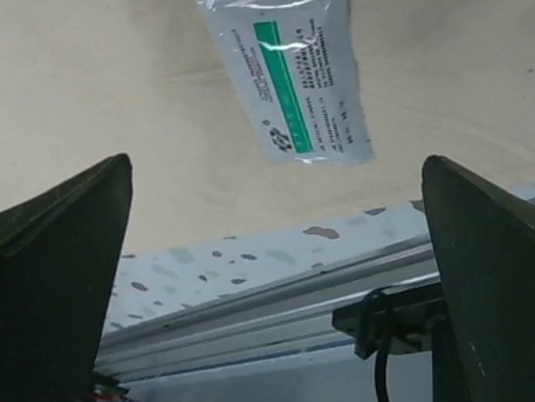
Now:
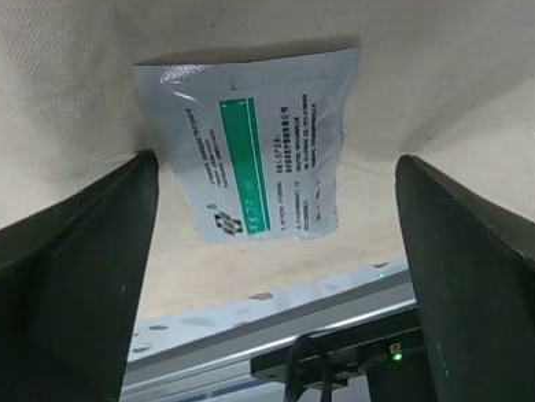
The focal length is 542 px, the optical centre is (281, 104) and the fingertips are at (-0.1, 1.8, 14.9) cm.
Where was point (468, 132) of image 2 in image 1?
[462, 65]
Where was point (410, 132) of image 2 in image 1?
[411, 61]
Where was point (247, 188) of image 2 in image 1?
[285, 103]
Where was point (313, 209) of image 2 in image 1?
[342, 129]
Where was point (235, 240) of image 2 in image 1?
[289, 160]
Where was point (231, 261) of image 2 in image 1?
[291, 183]
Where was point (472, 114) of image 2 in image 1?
[460, 47]
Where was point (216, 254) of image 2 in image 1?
[278, 175]
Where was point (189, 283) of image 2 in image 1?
[262, 203]
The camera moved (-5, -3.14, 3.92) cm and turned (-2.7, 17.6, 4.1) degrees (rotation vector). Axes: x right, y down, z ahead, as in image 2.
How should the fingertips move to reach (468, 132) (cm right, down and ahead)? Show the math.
Same point in image 1: (462, 65)
Lens distortion: small
Without the rotation = (462, 65) rotated by (2.7, -17.6, -4.1) degrees = (286, 35)
Disparity in x = 286 - 468 = -182 px
Pixels from centre = 286 - 281 = 5 px
Depth = (focal length * move right - pixels from centre * move ahead) / disparity = (542 * (-5) - 5 * 3.92) / (-182) = (-2710 - 19.6) / (-182) = -2729.6 / (-182) = 15.0 cm
Right of the camera = (x - centre x) * depth / focal length = (468 - 281) * 15.0 / 542 = 5.2 cm
Down from the camera = (y - centre y) * depth / focal length = (132 - 104) * 15.0 / 542 = 0.8 cm
From the fingertips = (right, down, depth) - fingertips = (5.2, 0.8, 15.0) - (-0.1, 1.8, 14.9) = (5.3, -1.0, 0.1) cm
Between the fingers? no
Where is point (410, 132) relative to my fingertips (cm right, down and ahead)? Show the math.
Same point in image 1: (411, 61)
Lens distortion: small
Without the rotation = (411, 61) rotated by (2.7, -17.6, -4.1) degrees = (238, 33)
Disparity in x = 238 - 410 = -172 px
Pixels from centre = 238 - 281 = -43 px
Depth = (focal length * move right - pixels from centre * move ahead) / disparity = (542 * (-5) - (-43) * 3.92) / (-172) = (-2710 - (-168.56)) / (-172) = -2541.44 / (-172) = 14.8 cm
Right of the camera = (x - centre x) * depth / focal length = (410 - 281) * 14.8 / 542 = 3.5 cm
Down from the camera = (y - centre y) * depth / focal length = (132 - 104) * 14.8 / 542 = 0.8 cm
From the fingertips = (right, down, depth) - fingertips = (3.5, 0.8, 14.8) - (-0.1, 1.8, 14.9) = (3.6, -1.0, -0.1) cm
Between the fingers? maybe
